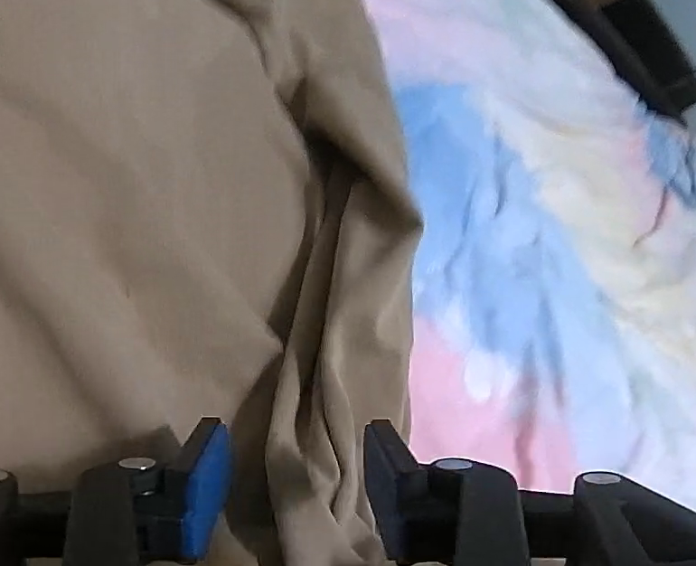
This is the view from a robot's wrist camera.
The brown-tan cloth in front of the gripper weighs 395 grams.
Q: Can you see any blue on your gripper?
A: Yes, on one finger.
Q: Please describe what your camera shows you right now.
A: A brown-tan piece of cloth with folds fills the left and middle of the view, lying beside a pastel fabric patterned in blue, pink, cream and white. The dark fingers of the gripper reach in along the bottom edge, and a dark object is partly visible in the top right corner.
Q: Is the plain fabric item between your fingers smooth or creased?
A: It is creased, with deep folds running between the fingers.
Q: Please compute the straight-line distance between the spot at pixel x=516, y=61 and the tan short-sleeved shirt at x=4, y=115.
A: approx. 23.4 inches
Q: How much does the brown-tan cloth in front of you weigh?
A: The brown-tan cloth weighs 395 grams.
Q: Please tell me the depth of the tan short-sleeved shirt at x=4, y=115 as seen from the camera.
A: approx. 7.2 inches
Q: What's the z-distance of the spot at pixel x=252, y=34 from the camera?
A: approx. 12.0 inches
